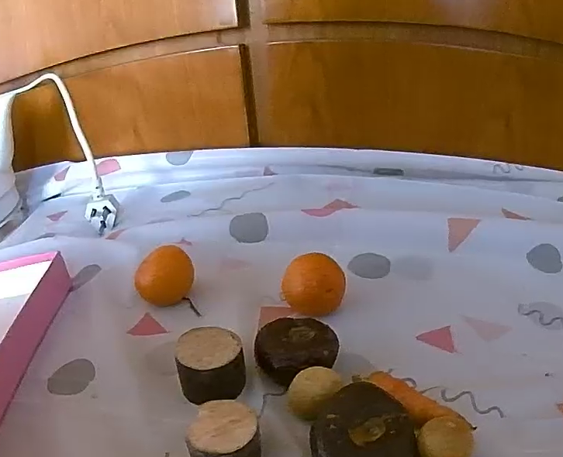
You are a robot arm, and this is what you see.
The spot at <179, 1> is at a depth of 46.5 cm.
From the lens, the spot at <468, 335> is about 26.5 cm away.
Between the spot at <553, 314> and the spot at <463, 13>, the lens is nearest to the spot at <553, 314>.
